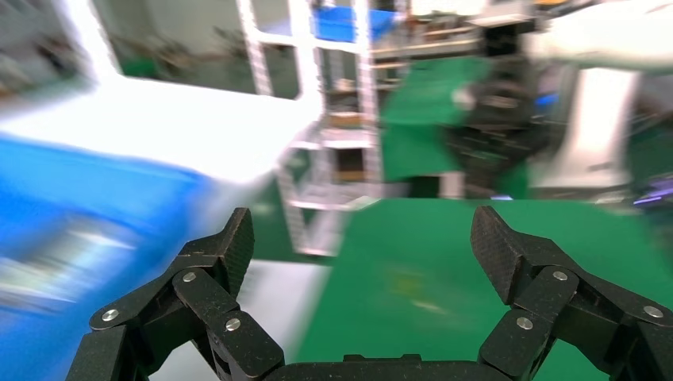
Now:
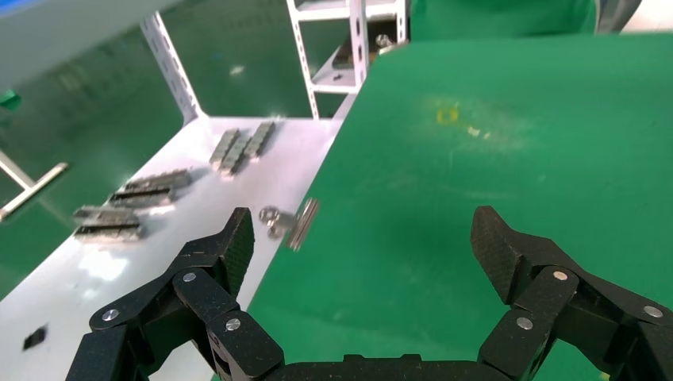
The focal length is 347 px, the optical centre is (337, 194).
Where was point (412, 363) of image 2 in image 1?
on the gripper
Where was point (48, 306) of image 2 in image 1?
out of view
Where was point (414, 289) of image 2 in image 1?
out of view
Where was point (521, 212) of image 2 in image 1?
out of view
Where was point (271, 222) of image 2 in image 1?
out of view
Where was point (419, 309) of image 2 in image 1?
out of view
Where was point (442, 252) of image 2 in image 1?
out of view
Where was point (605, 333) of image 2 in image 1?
on the gripper
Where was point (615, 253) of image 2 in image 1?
out of view
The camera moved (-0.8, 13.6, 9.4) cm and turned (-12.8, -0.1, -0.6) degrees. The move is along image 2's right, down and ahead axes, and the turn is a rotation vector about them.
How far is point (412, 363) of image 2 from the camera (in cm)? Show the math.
Match in image 1: it moves with the camera, so can't triangulate
Depth ~ 7.1 cm
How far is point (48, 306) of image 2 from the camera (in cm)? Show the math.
Match in image 1: out of view, so can't triangulate
Depth ~ 51.8 cm
